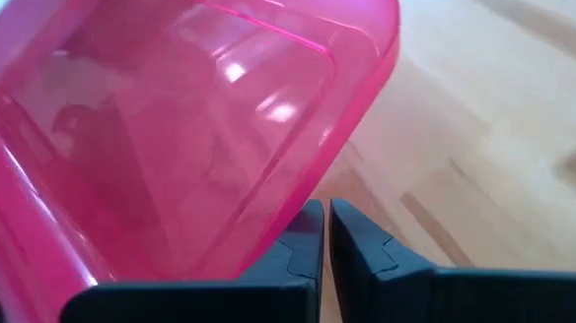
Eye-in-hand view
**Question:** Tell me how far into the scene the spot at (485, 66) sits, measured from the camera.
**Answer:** Around 12.8 cm

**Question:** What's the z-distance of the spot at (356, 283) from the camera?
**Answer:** Around 6.9 cm

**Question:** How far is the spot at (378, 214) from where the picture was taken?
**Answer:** Around 11.6 cm

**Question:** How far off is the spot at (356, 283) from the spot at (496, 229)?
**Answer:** Around 6.4 cm

